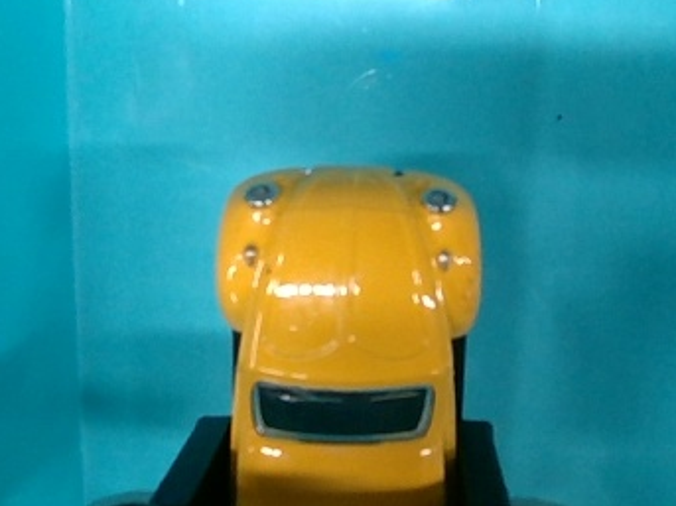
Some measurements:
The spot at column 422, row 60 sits 8.1 inches from the camera.
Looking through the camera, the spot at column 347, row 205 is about 5.4 inches away.
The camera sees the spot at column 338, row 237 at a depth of 5.3 inches.
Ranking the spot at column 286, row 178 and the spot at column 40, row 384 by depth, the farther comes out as the spot at column 40, row 384.
